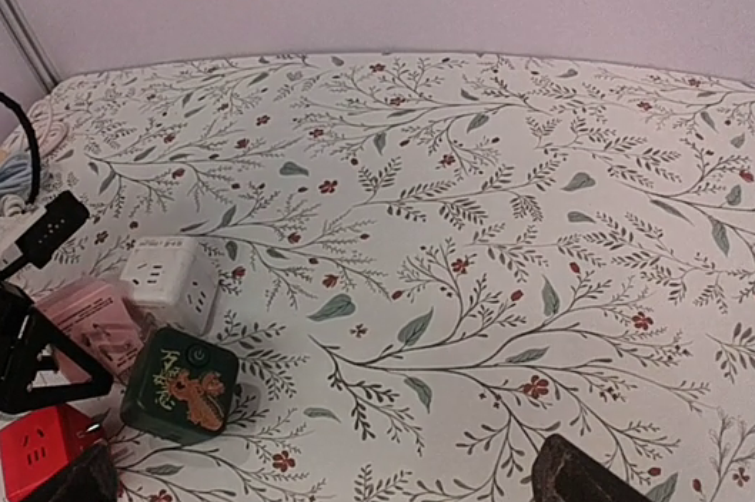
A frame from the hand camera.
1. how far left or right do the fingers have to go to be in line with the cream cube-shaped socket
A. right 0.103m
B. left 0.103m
B. left 0.103m
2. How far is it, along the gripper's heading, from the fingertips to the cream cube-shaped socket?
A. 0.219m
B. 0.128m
A. 0.219m
